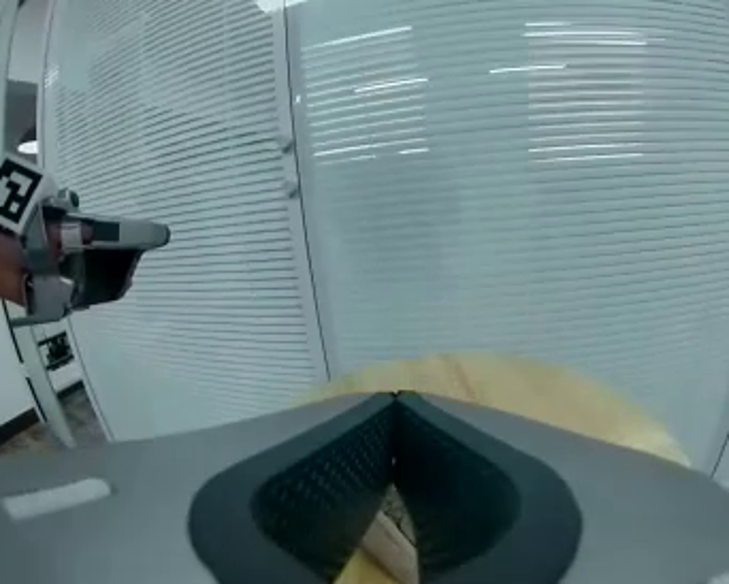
Q: What's the 3D distance the point at 305,310 to the point at 627,11 in inches? Roughly is fine. Answer in JSON.
A: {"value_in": 38}
Q: What's the 3D distance the point at 303,299 to the point at 536,209 in inches? Roughly is fine. Answer in JSON.
A: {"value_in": 21}
Q: What's the 3D distance the point at 258,212 to the point at 412,158 in inches? Roughly is fine. Answer in JSON.
A: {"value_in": 15}
Q: which one closer to camera, the point at 305,310 or the point at 412,158? Answer in JSON.
A: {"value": "point at 412,158"}
Q: i need the depth for the point at 303,299
[inches] Roughly is fine. Answer in JSON.
A: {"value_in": 30}
Q: i need the depth for the point at 674,107
[inches] Roughly is fine. Answer in JSON.
A: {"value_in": 16}
